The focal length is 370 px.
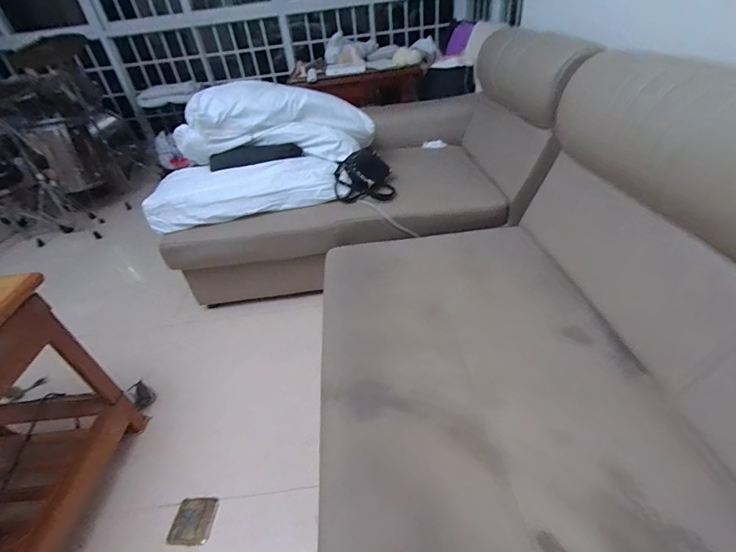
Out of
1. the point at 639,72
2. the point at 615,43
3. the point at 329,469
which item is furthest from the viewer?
the point at 615,43

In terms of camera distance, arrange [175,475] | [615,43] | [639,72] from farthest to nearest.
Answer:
[615,43]
[175,475]
[639,72]

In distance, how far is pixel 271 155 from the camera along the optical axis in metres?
1.68

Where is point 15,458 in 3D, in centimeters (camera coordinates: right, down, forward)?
(-106.5, 55.2, 110.8)

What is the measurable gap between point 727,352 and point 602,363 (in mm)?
226

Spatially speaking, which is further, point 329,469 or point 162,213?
point 162,213

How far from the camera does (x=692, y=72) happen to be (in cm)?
75.4

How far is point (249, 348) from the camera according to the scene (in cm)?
157.4

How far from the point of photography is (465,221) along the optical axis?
152.8 centimetres

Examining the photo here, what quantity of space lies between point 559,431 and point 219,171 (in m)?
1.58

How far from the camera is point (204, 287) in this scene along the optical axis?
173.3 centimetres

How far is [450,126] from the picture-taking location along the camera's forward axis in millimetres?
2270

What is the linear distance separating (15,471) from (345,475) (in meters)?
1.04

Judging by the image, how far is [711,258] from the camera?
774 mm

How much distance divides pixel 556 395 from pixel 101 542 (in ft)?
4.11

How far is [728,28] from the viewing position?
54.03 inches

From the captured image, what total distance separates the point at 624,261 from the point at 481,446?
23.73 inches

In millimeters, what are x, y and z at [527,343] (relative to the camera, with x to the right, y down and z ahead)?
(420, 179, 964)

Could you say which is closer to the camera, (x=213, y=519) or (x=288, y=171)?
(x=213, y=519)

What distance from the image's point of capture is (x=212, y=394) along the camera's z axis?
1.44 m

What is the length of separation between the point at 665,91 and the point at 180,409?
1.74 meters

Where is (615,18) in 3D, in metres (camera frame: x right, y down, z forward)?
(1.124, -1.171, 1.666)
